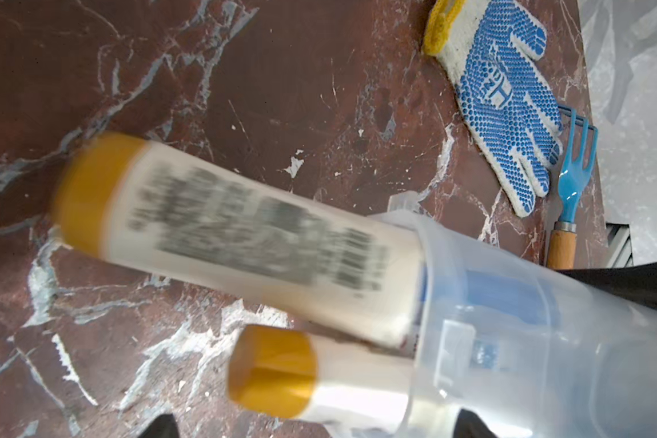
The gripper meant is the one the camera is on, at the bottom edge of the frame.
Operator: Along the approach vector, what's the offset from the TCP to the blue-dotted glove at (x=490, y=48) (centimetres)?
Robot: About 26.4 centimetres.
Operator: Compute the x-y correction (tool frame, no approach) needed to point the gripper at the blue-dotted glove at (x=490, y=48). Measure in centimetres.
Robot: 13.9 centimetres right, then 6.1 centimetres up.
